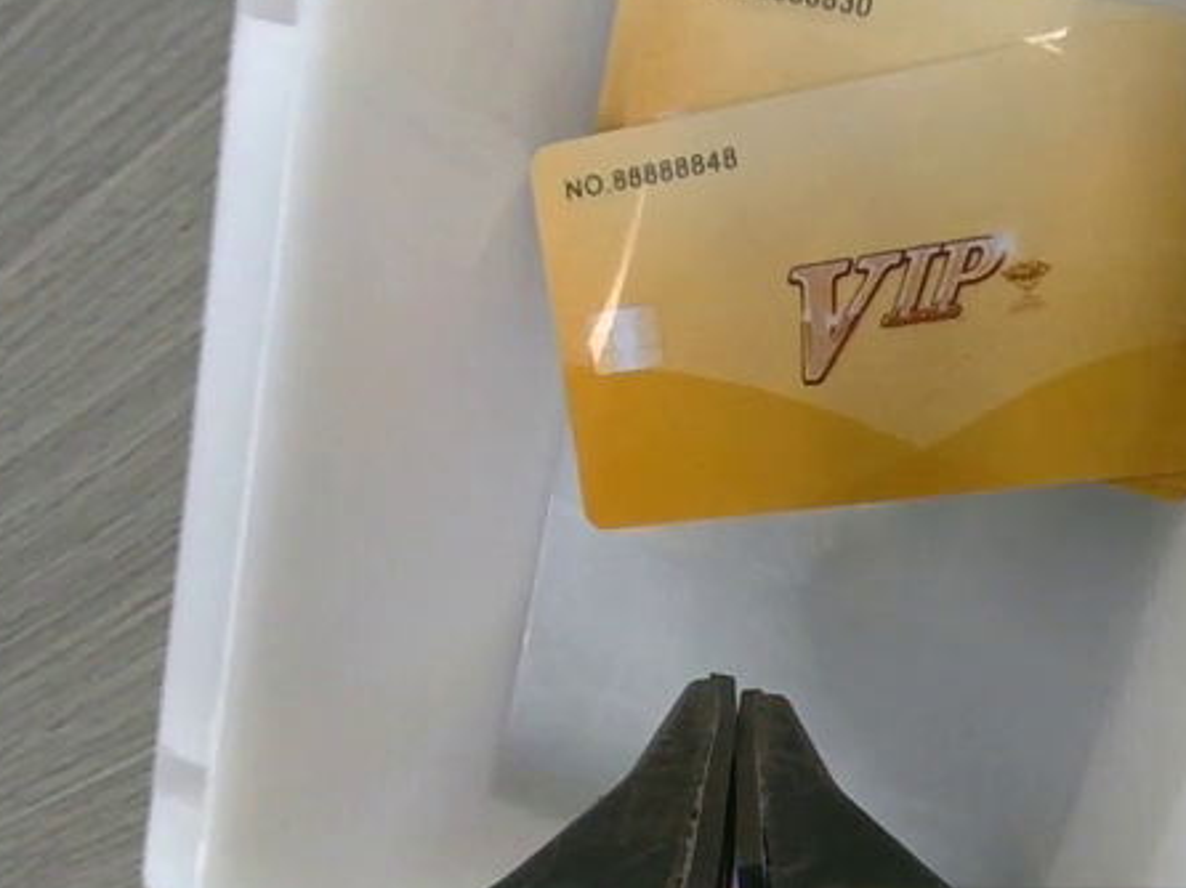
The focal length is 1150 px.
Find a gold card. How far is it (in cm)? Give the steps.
Location: (876, 261)
Edge pixels: (857, 82), (897, 497)
Size in the image = √((897 − 857)² + (497 − 82)²) = 417 px
Actual size ≈ 5.4 cm
Depth = focal length × actual size / size in the image = 1150 × 5.4 / 417 = 14.9 cm
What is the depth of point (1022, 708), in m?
0.186
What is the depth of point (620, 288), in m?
0.159
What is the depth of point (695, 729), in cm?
12.3
